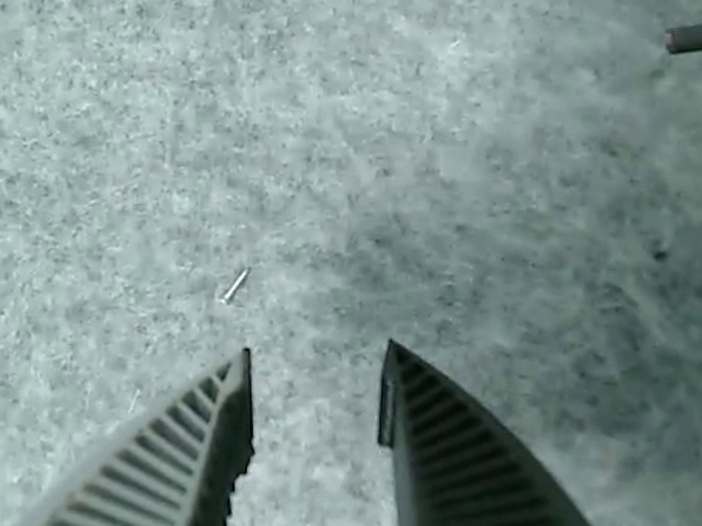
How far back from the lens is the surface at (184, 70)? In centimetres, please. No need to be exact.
14 cm

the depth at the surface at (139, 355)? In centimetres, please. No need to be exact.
14 cm

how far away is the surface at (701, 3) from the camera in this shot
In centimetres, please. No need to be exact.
12 cm

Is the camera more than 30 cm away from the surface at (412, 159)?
no

